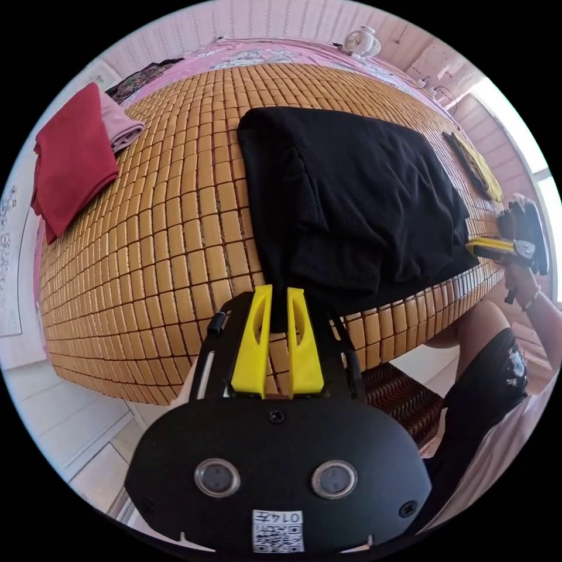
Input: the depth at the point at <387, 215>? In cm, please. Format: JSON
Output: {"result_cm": 18.3}
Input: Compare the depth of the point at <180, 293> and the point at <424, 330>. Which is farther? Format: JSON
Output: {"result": "point at <424, 330>"}
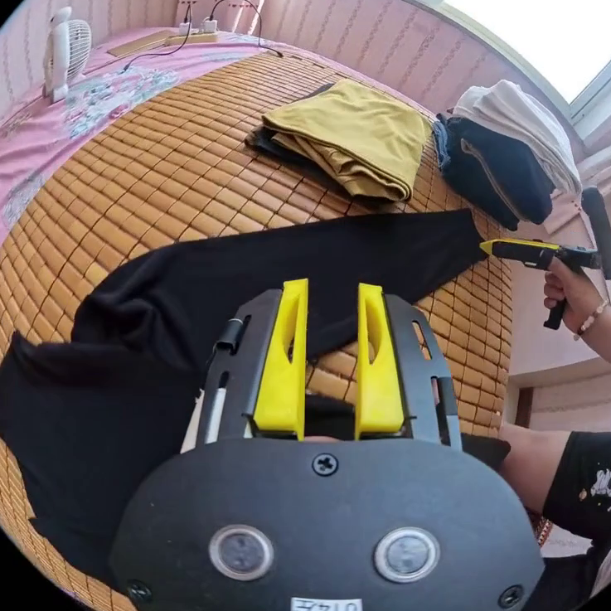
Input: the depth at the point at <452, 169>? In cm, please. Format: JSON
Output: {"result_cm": 36.0}
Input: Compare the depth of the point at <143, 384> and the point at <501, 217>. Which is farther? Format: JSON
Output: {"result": "point at <501, 217>"}
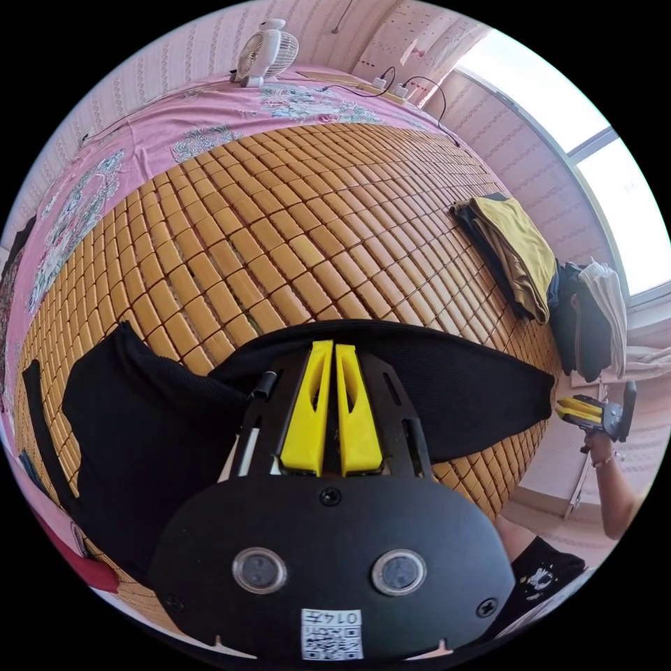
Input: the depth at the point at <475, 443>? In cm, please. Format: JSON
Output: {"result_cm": 20.0}
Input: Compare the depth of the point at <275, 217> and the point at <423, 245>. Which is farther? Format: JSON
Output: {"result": "point at <423, 245>"}
